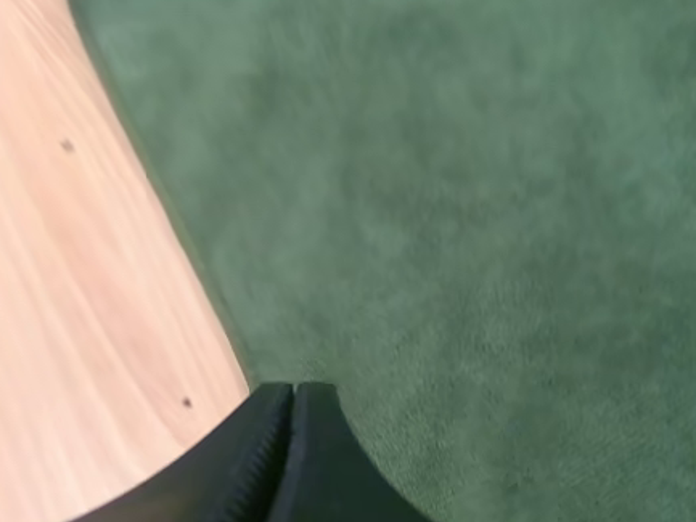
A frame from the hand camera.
Prompt: I need to know: is the surface at x=124, y=16 over 500 mm from the camera? Yes or no?
Response: No.

Prompt: How far is the surface at x=484, y=519 from me, looking through this camera, in millimetres? No need to be exact.
Response: 220

Prompt: How far does the surface at x=121, y=265 lie from the point of view of this shot, in millimetres? No need to be exact.
Response: 247

Prompt: What is the depth value of the surface at x=378, y=302, in millimetres? No need to be exact.
Response: 242

Prompt: Let me know the depth of the surface at x=248, y=273. Report lengths in millimetres. No need to be exact.
Response: 245

Prompt: How far does the camera sit from the surface at x=610, y=460, in millimetres? No need to be exact.
Response: 225

